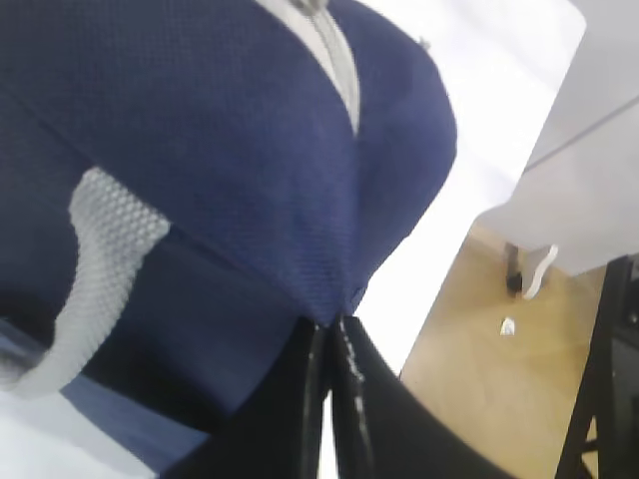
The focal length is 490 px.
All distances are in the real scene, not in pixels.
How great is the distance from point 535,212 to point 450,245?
1.215 m

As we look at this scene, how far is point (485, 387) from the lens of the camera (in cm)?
146.5

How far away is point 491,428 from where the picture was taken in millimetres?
1415

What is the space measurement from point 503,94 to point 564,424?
1.364 m

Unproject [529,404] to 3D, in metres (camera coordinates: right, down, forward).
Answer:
(0.639, 0.552, 1.508)

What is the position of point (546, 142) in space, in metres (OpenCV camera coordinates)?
(0.541, -0.193, 1.179)

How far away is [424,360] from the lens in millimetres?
1412

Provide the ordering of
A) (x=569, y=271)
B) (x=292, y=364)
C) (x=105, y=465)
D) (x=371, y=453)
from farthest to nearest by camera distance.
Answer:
1. (x=569, y=271)
2. (x=105, y=465)
3. (x=292, y=364)
4. (x=371, y=453)

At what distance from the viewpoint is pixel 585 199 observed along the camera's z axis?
138.1 centimetres

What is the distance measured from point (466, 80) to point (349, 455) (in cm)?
51.6

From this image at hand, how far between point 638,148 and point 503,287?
65.4 centimetres

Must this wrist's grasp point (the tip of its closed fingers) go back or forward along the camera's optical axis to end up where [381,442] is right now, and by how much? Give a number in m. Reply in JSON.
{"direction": "back", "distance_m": 0.051}

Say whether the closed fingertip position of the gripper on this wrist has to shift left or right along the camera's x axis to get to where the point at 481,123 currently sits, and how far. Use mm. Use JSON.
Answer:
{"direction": "right", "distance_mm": 166}

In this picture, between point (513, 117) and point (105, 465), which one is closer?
point (105, 465)

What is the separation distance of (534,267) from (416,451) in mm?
1758

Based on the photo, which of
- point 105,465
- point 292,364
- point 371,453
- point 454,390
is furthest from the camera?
point 454,390

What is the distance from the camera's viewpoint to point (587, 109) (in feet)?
3.379

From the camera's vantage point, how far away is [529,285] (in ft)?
5.434

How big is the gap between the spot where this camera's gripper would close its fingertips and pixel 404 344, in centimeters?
27.2

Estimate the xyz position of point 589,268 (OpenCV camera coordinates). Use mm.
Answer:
(942, 159, 1730)

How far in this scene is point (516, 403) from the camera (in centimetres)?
149.0

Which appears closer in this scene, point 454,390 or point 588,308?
point 454,390

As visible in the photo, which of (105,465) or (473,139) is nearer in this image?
(105,465)

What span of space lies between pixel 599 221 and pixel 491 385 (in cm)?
58.2

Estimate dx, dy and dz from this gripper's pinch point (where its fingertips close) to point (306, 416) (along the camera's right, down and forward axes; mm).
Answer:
(-5, -5, -44)

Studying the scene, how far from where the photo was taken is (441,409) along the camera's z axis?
137.1 centimetres

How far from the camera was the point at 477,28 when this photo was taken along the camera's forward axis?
0.576 meters
